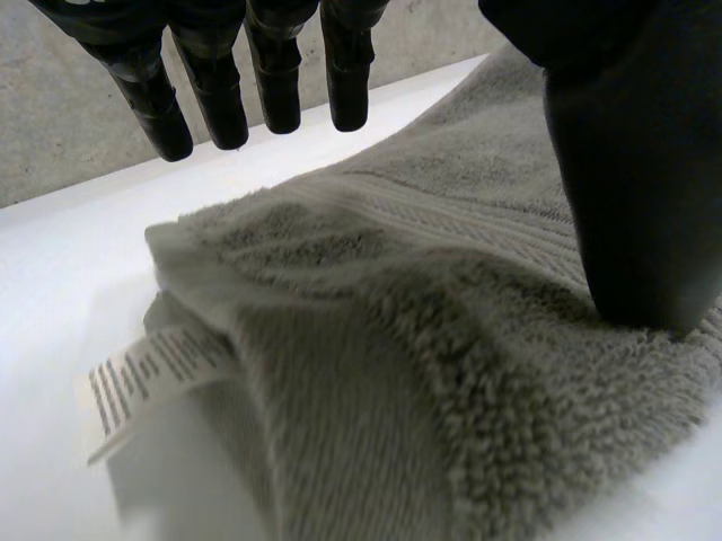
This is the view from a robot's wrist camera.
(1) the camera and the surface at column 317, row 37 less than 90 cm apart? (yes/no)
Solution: yes
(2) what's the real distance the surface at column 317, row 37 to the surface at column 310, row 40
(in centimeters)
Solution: They're about 1.2 cm apart.
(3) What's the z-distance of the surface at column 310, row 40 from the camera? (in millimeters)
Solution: That's 660 mm.
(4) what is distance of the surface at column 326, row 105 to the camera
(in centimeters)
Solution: That's 69.0 cm.
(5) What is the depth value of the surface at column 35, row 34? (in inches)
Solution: The camera is 19.5 in from the surface at column 35, row 34.
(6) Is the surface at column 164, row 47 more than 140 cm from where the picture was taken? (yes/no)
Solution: no
